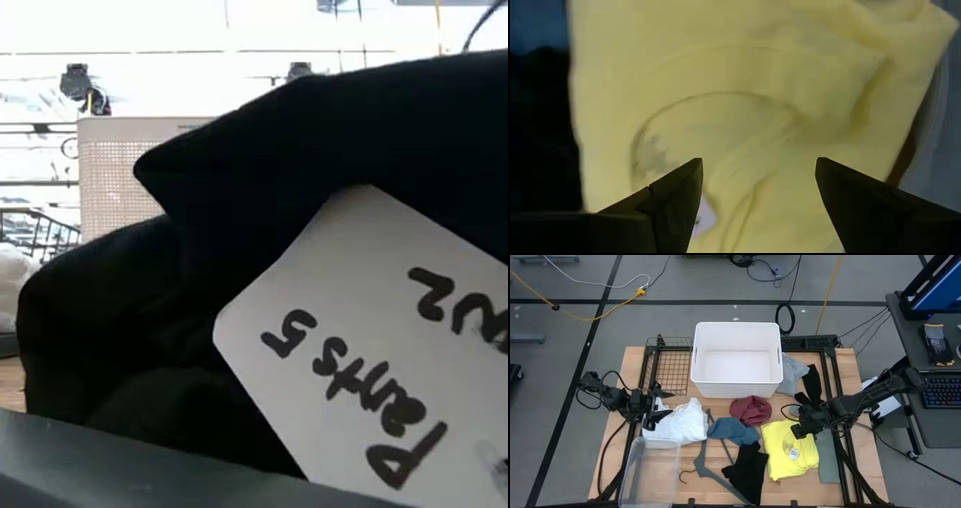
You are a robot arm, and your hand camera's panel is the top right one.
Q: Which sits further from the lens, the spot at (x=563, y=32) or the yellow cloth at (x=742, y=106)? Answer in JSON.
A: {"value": "spot at (x=563, y=32)"}
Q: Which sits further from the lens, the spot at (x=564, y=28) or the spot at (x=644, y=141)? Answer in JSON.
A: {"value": "spot at (x=564, y=28)"}
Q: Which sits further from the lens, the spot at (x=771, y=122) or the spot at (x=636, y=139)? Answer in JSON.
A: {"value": "spot at (x=636, y=139)"}
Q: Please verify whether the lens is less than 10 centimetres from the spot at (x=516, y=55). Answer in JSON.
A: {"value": false}
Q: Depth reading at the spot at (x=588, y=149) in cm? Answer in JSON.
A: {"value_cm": 17.6}
